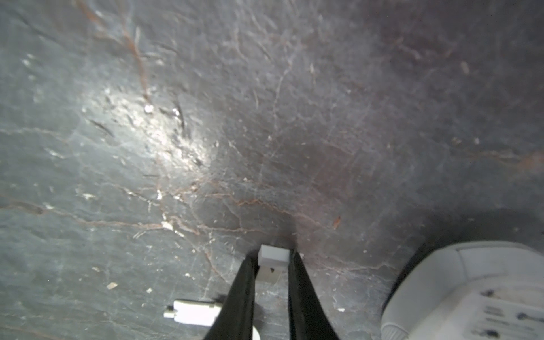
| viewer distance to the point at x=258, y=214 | 3.3 inches. |
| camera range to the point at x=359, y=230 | 3.5 inches. |
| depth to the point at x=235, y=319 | 2.5 inches. |
